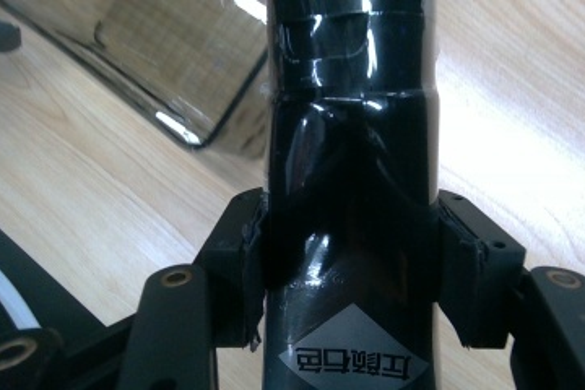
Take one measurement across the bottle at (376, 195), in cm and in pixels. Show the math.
Actual span ≈ 3.8 cm
Edges: (267, 195), (436, 195)
Apparent span = 436 - 267 = 169 px
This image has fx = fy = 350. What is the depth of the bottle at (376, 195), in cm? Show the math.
Depth = focal length · actual span / apparent span = 350 · 3.8 / 169 = 7.9 cm
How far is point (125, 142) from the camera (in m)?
0.240
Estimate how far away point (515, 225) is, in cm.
19.7
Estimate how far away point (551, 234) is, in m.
0.194
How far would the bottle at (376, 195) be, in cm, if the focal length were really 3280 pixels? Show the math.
Depth = focal length · actual span / apparent span = 3280 · 3.8 / 169 = 73.8 cm
